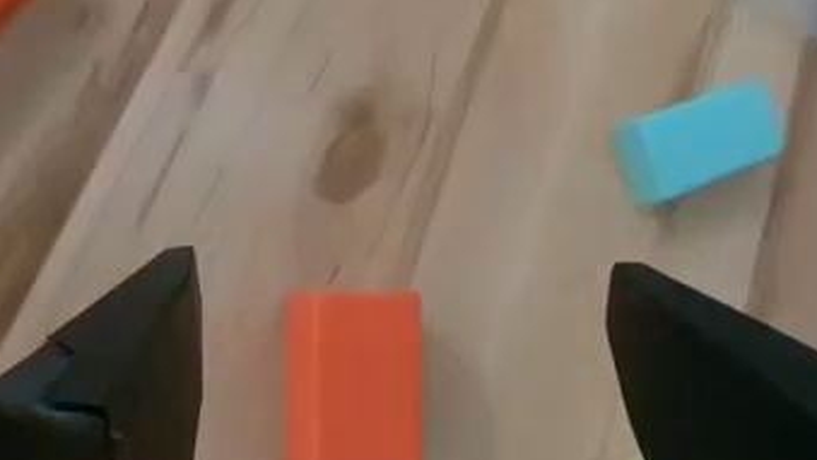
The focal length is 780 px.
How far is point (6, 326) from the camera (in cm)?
19.6
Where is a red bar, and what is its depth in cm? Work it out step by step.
Position in the image: (350, 413)
Opposite edges: (283, 419), (422, 419)
Apparent span = 422 - 283 = 139 px
True span ~ 3.7 cm
Distance = focal length * true span / apparent span = 780 * 3.7 / 139 = 20.8 cm
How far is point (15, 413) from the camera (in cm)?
4.5
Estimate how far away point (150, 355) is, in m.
0.076
